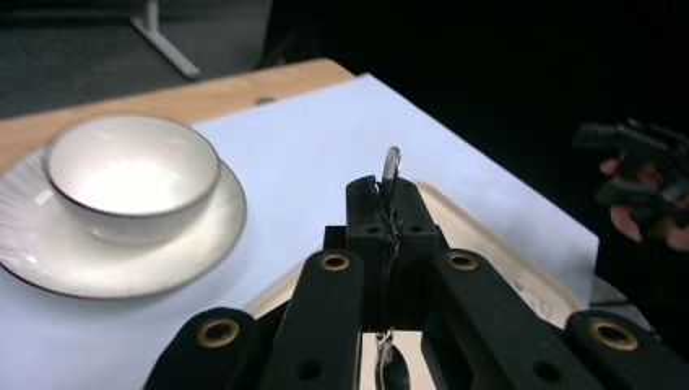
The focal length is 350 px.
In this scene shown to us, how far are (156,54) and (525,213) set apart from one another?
1666 mm

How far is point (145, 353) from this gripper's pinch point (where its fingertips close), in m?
0.220

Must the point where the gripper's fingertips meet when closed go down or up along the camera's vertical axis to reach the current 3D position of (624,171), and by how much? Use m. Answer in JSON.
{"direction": "up", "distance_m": 0.033}

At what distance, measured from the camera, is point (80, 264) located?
0.253 metres

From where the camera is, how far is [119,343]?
24.0 centimetres

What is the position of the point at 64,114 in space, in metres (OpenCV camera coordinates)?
(-0.309, -0.089, 0.386)

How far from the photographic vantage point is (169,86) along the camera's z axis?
145.8cm

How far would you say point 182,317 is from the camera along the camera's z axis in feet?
0.874

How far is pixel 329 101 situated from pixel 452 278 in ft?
1.743

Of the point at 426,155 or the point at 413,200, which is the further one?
the point at 426,155

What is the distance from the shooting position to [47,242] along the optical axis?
25.9 cm

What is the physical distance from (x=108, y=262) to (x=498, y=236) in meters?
0.425

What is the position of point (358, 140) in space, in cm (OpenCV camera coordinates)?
(2.0, -8.1, 52.4)

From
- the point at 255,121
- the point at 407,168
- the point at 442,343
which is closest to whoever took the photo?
the point at 442,343

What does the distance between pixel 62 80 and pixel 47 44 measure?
24.4 cm

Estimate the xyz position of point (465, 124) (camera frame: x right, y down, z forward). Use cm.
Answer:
(39.3, -23.1, 114.4)

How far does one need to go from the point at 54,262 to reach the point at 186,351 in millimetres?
265

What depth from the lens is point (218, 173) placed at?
286 millimetres

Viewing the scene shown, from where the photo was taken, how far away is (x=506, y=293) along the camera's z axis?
6.4cm

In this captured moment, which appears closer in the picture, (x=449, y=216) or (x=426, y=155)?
(x=449, y=216)

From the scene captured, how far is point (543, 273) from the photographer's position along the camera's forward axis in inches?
17.23

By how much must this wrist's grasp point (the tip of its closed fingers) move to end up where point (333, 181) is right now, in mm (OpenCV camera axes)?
(-23, -25, 327)

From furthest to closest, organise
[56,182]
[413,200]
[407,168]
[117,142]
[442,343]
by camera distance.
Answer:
[407,168], [117,142], [56,182], [413,200], [442,343]

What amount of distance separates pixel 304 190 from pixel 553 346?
366mm

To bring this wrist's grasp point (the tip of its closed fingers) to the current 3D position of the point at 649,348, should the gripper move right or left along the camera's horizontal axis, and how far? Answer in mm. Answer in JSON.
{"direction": "right", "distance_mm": 37}

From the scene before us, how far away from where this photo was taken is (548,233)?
531 mm

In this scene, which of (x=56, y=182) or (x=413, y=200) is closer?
(x=413, y=200)
